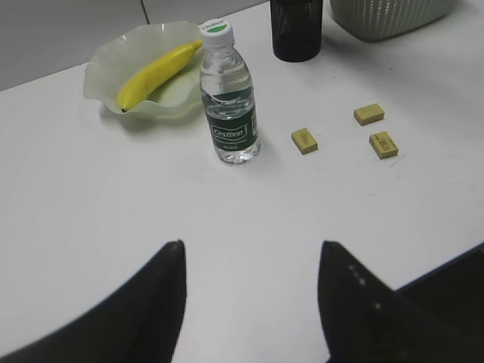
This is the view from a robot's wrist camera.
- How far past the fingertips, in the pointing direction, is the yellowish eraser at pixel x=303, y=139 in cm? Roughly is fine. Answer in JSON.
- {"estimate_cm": 35}
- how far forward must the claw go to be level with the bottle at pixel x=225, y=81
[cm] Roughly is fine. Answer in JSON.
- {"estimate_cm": 29}
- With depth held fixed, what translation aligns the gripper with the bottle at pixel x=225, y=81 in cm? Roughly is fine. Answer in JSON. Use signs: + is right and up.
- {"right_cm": -2, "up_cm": 2}
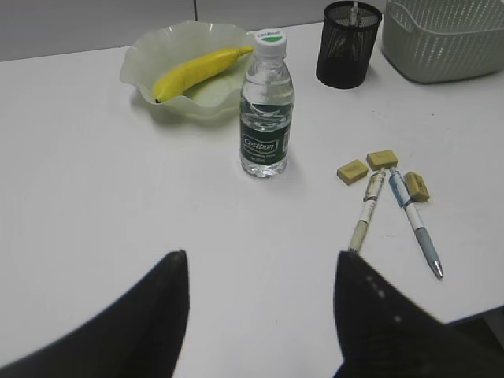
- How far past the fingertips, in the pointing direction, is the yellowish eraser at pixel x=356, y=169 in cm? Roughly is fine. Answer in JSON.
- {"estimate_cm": 34}
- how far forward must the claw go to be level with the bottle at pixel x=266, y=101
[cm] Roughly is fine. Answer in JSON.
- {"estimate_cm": 29}
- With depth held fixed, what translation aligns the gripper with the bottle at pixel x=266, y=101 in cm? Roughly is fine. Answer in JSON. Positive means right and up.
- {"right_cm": 1, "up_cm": 0}
